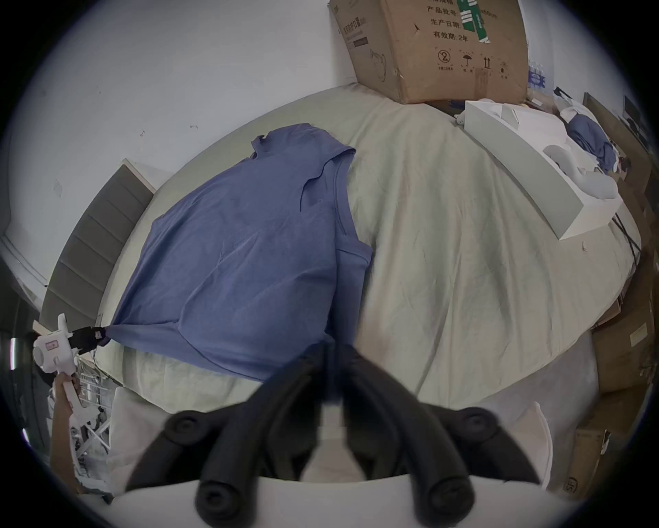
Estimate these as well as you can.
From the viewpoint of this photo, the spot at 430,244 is 7 inches away.
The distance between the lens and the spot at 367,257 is 7 inches.
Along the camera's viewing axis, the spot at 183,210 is 16 inches out.
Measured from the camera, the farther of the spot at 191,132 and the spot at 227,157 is the spot at 191,132.
